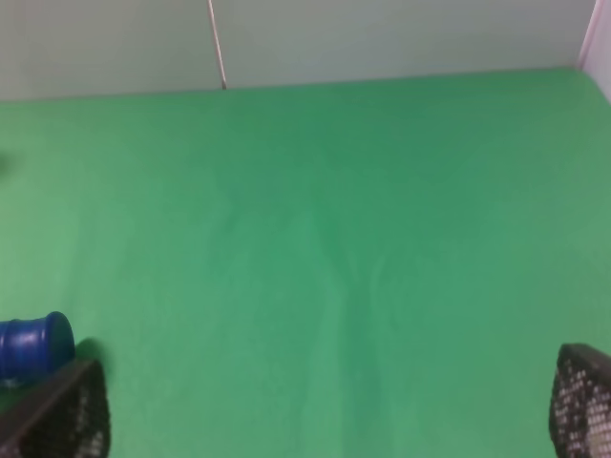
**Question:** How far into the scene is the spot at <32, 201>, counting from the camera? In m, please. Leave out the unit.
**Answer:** 0.565

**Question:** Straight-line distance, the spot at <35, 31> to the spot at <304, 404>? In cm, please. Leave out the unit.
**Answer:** 50.9

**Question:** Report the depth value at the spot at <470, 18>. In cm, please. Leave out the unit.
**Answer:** 66.1

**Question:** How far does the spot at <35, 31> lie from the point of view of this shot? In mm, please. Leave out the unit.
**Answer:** 644

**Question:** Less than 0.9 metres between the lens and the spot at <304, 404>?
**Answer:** yes

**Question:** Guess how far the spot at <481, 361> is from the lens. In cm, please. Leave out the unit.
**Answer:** 42.6

